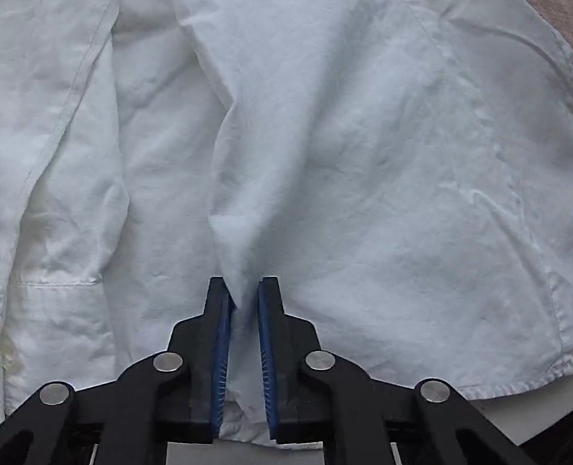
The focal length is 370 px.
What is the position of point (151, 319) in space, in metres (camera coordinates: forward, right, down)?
(0.123, -0.047, 0.032)

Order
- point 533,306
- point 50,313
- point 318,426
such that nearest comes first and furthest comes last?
point 318,426 < point 50,313 < point 533,306

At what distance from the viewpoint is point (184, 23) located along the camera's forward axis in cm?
12.5

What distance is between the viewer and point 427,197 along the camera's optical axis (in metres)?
0.139

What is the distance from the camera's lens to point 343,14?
137mm

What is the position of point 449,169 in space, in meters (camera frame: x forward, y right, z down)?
(0.141, 0.068, -0.024)

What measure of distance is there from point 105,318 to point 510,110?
199mm

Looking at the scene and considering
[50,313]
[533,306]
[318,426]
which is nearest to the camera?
[318,426]

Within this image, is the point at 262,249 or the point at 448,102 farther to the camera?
the point at 448,102

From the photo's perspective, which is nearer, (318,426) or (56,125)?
(318,426)

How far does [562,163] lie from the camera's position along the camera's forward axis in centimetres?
15.2

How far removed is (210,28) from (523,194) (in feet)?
0.501

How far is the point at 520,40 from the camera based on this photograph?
0.163m

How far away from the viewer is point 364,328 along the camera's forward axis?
0.424ft

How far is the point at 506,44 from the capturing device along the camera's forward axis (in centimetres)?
16.0

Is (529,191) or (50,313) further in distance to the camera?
(529,191)

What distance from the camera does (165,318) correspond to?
0.124 meters

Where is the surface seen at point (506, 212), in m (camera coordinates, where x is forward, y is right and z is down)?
(0.140, 0.096, -0.006)

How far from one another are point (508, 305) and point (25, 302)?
0.641ft

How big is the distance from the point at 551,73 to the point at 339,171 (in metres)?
0.157

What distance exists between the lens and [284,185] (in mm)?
123
